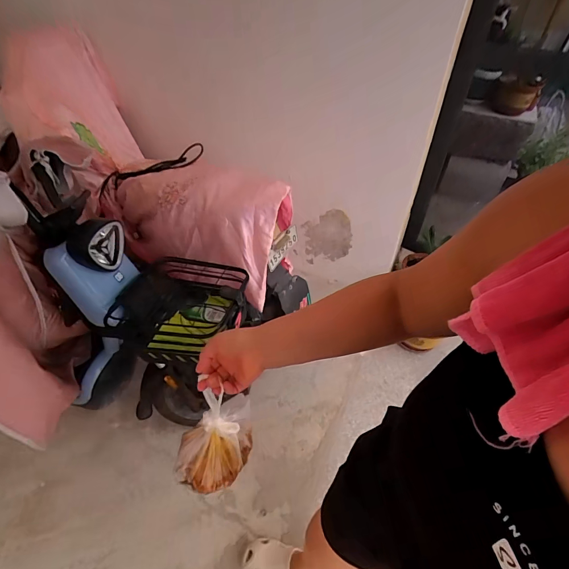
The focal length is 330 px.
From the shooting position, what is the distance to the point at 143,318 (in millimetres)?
1027

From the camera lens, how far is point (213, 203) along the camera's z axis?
117.9 cm

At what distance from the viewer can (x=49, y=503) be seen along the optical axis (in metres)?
1.17

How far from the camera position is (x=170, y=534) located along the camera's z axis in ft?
3.58

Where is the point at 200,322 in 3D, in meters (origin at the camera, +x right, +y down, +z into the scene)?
(-0.266, 0.120, 1.060)

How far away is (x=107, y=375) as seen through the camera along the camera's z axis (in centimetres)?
122.6

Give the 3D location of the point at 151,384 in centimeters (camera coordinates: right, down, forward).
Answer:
(-44.0, 33.1, 110.9)

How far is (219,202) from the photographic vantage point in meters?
1.19

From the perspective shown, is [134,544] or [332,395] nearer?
[134,544]

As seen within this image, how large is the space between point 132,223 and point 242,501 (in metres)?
1.12

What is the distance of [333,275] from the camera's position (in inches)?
77.03

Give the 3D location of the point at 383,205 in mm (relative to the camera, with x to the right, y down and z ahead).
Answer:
(454, -360, 1531)

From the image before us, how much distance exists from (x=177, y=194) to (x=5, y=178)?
0.57 metres

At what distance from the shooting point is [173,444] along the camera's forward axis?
1310mm

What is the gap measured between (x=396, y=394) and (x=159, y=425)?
1007mm

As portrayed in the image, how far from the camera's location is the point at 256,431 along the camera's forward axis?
4.268 ft

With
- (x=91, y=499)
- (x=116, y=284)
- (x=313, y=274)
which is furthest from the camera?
(x=313, y=274)

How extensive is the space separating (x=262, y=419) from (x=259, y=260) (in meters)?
0.65

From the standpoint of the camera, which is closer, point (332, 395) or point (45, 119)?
point (45, 119)

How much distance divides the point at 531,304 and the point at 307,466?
1.26 metres

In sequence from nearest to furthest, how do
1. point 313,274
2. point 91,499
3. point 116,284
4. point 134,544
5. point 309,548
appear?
1. point 309,548
2. point 116,284
3. point 134,544
4. point 91,499
5. point 313,274

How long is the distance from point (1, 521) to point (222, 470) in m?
1.09

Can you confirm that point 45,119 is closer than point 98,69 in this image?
Yes
